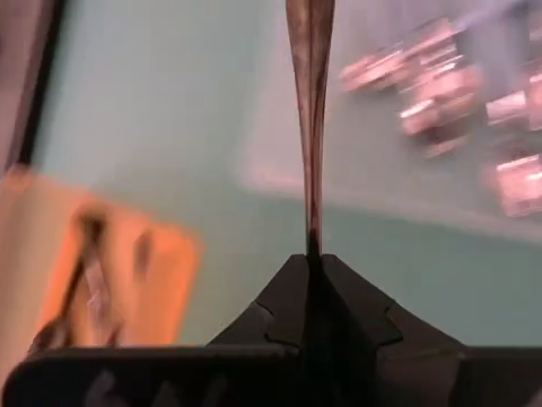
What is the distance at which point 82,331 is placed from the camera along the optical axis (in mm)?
361

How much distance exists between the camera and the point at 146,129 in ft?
1.157

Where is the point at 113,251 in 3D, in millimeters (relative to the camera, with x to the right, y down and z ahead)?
(-152, 46, 355)

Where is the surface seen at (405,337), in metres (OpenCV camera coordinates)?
(0.022, 0.022, 0.060)

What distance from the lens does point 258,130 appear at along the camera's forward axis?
30.1 cm

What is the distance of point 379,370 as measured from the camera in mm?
56

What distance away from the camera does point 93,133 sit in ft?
1.253

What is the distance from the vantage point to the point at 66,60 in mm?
408

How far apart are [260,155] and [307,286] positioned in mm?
223

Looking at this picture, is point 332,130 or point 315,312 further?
point 332,130

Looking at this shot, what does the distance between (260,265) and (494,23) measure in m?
0.231

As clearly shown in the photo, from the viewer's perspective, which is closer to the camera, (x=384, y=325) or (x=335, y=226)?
(x=384, y=325)

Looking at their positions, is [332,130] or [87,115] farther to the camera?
[87,115]

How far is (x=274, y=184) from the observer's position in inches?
11.43

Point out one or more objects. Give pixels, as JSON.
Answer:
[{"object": "dark metal spoon", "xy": [309, 135]}]

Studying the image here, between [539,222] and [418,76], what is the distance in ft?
0.388

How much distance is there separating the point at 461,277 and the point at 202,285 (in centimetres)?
19.8

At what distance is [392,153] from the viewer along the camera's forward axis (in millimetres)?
252
